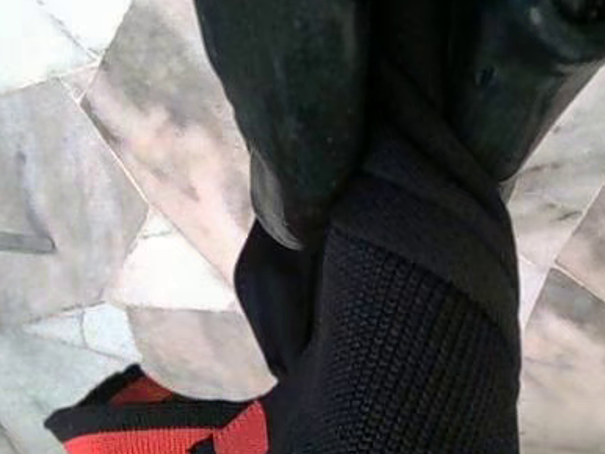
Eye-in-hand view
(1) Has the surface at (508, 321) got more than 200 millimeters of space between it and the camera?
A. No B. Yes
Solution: A
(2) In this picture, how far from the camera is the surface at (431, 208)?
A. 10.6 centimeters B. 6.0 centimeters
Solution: B
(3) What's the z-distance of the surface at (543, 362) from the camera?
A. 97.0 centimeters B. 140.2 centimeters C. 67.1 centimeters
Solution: A
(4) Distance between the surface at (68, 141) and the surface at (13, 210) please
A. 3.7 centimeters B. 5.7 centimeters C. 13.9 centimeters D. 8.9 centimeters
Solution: C
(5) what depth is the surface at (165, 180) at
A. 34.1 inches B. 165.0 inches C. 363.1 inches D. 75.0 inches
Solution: A
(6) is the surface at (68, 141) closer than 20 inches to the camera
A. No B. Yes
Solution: A
